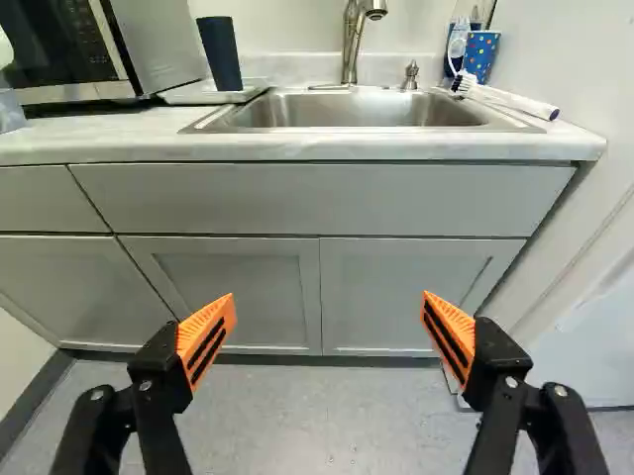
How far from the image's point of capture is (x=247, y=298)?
0.68 m

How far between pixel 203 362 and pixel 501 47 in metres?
0.92

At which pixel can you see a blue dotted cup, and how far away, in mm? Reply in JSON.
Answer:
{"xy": [482, 54], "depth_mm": 623}

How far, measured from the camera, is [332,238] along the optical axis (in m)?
0.51

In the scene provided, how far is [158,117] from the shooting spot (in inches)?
19.49

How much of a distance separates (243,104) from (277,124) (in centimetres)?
15.9

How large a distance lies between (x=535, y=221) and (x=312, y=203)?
1.453 feet

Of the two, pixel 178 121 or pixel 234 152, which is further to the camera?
pixel 178 121

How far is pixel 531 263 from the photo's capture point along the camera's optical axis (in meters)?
0.50

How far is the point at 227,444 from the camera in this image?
0.72 meters

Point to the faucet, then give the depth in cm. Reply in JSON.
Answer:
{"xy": [352, 41], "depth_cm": 64.7}

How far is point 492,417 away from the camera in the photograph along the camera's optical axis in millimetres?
91

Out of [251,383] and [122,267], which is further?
[251,383]

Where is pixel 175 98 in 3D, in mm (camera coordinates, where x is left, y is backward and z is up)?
(366, -576, 365)

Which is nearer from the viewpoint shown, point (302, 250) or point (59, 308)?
point (302, 250)

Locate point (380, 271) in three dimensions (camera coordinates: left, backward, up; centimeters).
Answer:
(-13.8, -59.2, -6.1)

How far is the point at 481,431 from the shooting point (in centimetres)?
8.7

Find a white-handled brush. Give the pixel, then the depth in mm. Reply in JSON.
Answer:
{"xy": [510, 102], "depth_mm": 515}

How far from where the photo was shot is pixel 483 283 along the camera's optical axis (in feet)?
1.94

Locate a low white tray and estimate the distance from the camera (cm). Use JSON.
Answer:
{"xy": [195, 94], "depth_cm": 56.7}

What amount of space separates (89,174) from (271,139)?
346mm

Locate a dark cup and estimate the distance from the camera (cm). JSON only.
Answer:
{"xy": [220, 54], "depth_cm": 57.0}
